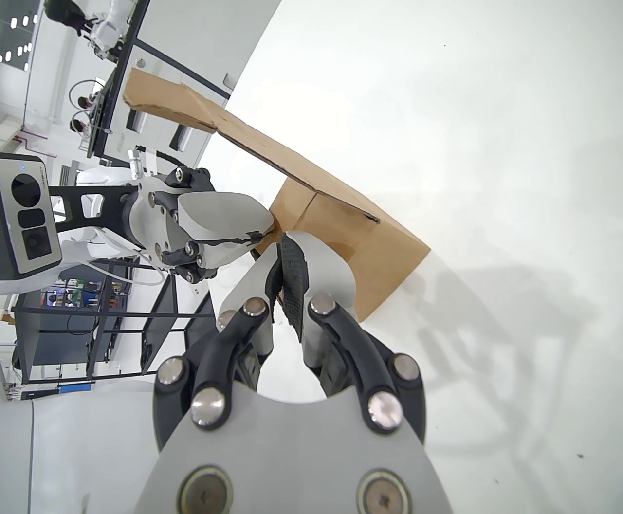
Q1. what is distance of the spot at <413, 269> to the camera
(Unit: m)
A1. Approximately 0.17 m

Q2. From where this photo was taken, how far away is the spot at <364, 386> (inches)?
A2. Approximately 2 in

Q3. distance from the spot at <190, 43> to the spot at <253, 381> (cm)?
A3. Approximately 86 cm

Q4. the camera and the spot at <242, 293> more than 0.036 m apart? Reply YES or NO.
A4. YES

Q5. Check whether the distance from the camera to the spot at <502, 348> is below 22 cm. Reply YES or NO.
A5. YES

